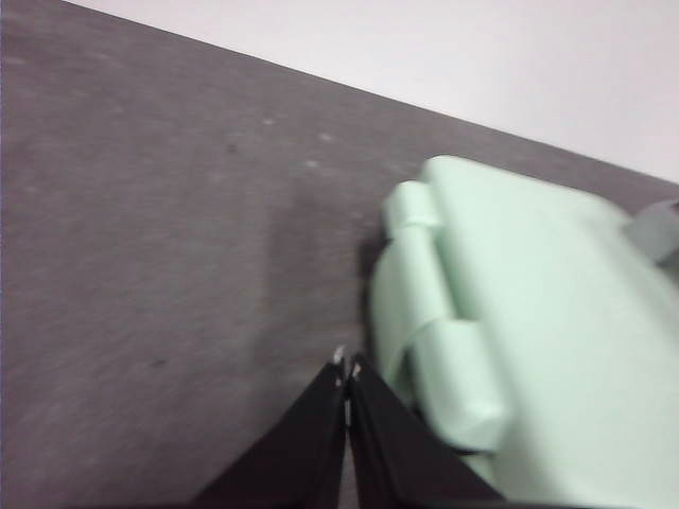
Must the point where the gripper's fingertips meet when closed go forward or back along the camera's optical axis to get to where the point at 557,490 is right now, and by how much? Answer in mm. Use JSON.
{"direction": "forward", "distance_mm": 39}

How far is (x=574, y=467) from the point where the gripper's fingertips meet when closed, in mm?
96

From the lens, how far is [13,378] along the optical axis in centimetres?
21.5

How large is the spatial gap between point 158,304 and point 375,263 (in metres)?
0.16

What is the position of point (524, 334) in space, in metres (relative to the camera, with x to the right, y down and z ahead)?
(0.077, 0.035, 0.210)

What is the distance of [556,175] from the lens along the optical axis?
2.186ft

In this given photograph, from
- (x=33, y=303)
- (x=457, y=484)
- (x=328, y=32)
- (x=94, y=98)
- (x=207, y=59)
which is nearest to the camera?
(x=457, y=484)

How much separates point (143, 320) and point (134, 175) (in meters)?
0.14

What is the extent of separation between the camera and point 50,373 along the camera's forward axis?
0.22 m

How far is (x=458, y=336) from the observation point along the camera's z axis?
21.0cm

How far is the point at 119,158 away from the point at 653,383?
36.7cm

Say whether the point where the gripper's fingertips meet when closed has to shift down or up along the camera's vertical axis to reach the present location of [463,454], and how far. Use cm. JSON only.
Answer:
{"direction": "down", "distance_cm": 5.1}

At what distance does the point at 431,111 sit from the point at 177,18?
0.36 metres

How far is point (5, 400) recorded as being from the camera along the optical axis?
20.7cm

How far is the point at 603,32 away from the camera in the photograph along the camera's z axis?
0.65 metres

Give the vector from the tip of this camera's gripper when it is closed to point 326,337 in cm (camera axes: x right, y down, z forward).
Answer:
(-1.4, 2.1, 17.2)

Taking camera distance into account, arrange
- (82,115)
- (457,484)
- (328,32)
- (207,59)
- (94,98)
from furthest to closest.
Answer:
(328,32)
(207,59)
(94,98)
(82,115)
(457,484)

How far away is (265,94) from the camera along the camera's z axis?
0.56 m

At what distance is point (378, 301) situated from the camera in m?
0.29

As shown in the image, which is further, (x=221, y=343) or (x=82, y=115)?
(x=82, y=115)

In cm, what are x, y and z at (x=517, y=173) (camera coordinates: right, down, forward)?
(21.9, -10.6, 62.5)

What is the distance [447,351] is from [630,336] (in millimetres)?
98

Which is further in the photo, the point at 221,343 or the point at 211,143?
the point at 211,143

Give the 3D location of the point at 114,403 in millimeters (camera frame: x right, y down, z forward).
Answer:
(-107, 68, 222)

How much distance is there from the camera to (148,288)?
279mm

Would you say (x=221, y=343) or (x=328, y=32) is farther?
(x=328, y=32)

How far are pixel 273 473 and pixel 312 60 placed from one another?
64.9cm
